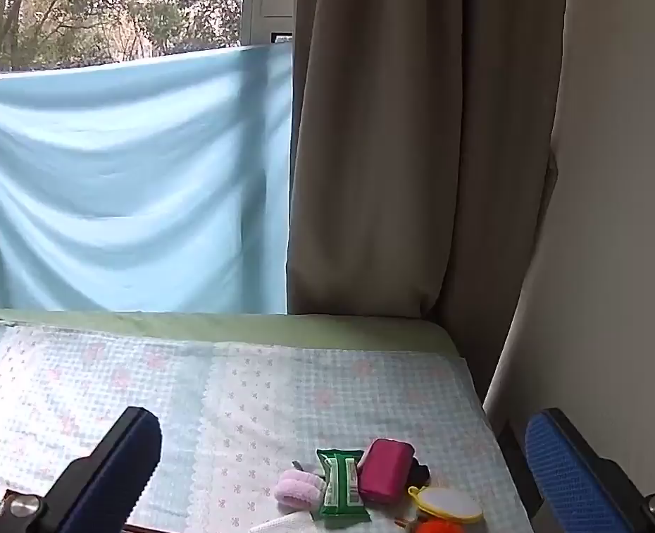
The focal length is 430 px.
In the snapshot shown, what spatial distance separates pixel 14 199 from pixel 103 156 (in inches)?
13.92

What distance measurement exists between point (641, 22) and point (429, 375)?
792 millimetres

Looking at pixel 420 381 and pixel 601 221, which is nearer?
pixel 601 221

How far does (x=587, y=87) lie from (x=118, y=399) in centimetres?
109.1

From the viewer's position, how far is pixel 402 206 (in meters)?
0.87

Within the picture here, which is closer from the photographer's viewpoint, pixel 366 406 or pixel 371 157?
pixel 366 406

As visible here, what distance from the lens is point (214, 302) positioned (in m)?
1.26

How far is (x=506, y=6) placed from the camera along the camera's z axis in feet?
2.30

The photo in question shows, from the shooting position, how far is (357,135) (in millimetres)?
836

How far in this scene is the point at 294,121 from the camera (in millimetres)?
862

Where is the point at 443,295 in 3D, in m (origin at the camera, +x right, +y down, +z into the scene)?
(0.279, 0.068, 1.017)

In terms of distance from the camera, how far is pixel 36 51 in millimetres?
881

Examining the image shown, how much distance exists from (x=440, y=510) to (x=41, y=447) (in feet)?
2.29

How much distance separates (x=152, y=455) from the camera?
0.309ft

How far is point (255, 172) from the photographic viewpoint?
108.7 cm

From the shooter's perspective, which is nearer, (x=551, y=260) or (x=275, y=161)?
(x=551, y=260)

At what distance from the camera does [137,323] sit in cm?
96.7

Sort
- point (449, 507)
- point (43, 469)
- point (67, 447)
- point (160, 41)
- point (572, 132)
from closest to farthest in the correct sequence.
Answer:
point (449, 507) < point (43, 469) < point (67, 447) < point (572, 132) < point (160, 41)

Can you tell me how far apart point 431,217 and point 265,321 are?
44.5 cm

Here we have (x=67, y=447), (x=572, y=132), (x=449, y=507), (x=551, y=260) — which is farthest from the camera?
(x=551, y=260)

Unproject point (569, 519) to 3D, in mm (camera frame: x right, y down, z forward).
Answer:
(57, 59, 77)

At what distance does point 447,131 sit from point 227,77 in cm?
54.1

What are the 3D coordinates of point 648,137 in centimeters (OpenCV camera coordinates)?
(50.0, -21.2, 52.0)
